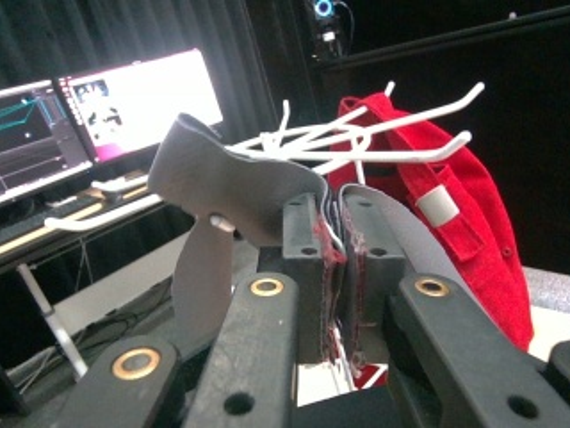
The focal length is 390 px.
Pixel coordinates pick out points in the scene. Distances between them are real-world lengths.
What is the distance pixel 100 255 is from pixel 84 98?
81.6cm

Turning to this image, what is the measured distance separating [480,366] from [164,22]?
98.05 inches

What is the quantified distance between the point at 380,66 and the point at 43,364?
201.8cm

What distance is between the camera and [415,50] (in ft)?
4.176

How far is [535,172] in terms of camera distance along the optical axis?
119.8 centimetres

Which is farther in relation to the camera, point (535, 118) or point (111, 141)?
point (111, 141)

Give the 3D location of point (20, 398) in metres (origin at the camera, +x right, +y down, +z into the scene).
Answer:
(-0.949, 0.662, 1.390)

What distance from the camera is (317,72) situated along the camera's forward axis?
155.3cm

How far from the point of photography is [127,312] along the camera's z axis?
2.124 m

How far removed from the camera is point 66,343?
1.516 metres

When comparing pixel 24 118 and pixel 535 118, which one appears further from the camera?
pixel 24 118

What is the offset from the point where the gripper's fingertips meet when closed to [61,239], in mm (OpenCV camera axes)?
(-590, 59, 892)

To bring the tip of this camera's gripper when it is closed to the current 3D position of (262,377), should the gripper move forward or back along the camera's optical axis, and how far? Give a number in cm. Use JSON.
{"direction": "back", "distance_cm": 6.0}

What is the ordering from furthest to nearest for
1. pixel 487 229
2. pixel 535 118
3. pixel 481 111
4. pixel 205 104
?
pixel 205 104 → pixel 481 111 → pixel 535 118 → pixel 487 229

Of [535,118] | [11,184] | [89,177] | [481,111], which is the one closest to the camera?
[535,118]

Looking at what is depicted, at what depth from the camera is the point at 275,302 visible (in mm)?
69

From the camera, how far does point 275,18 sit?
56.75 inches

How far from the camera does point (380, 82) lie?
146.0 centimetres

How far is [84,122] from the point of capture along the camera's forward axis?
1.517 m

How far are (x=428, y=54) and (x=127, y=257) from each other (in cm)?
172.2

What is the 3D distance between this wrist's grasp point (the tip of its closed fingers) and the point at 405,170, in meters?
0.136

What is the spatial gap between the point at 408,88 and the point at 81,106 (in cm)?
124.4

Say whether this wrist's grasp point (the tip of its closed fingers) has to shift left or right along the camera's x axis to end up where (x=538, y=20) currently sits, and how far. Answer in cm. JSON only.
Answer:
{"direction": "right", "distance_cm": 66.2}

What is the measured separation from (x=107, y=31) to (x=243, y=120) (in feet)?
3.043

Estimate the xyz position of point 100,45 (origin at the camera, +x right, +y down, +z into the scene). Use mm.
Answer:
(-940, -859, 1977)

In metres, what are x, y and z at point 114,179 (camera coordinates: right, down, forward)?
(-0.757, -0.155, 1.730)

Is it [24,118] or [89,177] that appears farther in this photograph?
[89,177]
